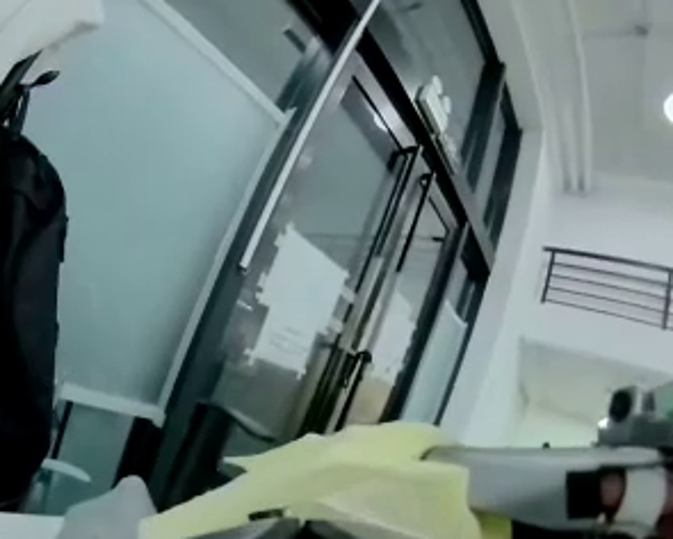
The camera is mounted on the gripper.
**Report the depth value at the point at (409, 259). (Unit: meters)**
2.209 m

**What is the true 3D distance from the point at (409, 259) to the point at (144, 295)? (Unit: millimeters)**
1618 mm

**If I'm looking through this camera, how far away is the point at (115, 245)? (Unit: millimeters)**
930 mm

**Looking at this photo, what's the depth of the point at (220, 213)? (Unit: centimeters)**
120.8 cm

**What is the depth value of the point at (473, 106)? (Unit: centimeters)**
321.9 cm

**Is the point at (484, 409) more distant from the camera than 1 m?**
Yes

